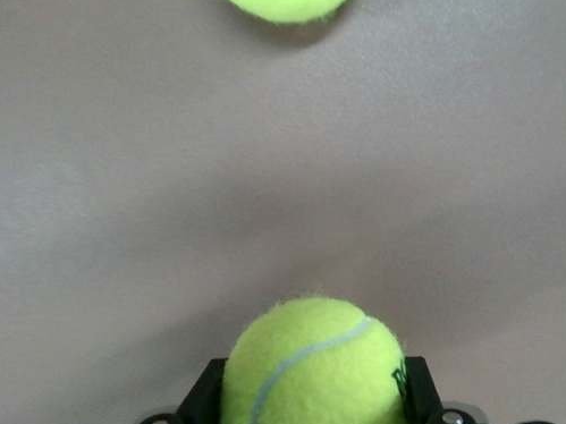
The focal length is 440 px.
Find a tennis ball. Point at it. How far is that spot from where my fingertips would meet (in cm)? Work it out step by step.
Where the fingertips would meet: at (317, 375), depth ≈ 16.4 cm
Tennis ball: at (314, 390), depth ≈ 12.3 cm
Forward = object depth − fingertip depth = 12.3 − 16.4 = -4.1 cm
Right of the fingertips ≈ 0.2 cm
Down from the fingertips ≈ -1.1 cm
Straight-line distance = √(forward² + right² + down²) = √((-4.1)² + 0.2² + (-1.1)²) = 4.2 cm
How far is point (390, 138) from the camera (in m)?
0.204
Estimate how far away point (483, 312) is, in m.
0.221
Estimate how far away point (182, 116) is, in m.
0.202
